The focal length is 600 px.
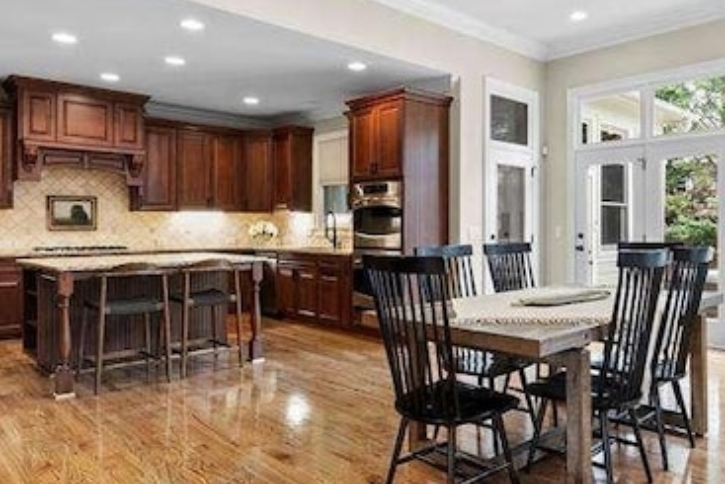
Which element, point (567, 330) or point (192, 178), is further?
point (192, 178)

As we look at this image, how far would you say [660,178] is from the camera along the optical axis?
5611mm

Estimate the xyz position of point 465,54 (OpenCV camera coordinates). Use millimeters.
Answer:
(1030, -1858, 5832)

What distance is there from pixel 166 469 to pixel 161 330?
2354mm

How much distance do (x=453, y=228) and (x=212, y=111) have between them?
165 inches

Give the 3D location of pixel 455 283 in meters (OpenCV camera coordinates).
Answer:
(0.66, 0.29, 4.19)

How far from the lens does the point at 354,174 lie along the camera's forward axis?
6308 mm

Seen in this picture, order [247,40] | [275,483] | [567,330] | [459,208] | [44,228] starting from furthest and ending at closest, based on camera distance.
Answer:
[44,228], [459,208], [247,40], [275,483], [567,330]

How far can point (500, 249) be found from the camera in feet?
12.8

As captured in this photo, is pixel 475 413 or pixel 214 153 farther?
pixel 214 153

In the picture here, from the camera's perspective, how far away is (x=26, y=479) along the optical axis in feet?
9.99

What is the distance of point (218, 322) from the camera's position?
5.71 metres

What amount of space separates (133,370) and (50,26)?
2750mm

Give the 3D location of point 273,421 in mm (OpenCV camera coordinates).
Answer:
(-518, 1083, 3765)

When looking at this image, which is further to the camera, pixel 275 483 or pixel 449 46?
pixel 449 46

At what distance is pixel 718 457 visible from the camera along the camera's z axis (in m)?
2.92

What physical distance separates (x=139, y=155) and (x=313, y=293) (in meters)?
2.55

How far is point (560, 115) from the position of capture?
21.1ft

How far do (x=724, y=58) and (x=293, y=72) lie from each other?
403 cm

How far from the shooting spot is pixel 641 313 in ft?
8.06

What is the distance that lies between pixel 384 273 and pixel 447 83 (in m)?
3.92

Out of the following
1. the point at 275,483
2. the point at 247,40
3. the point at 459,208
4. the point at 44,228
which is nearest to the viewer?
the point at 275,483

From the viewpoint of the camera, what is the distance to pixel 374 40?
5.07 metres
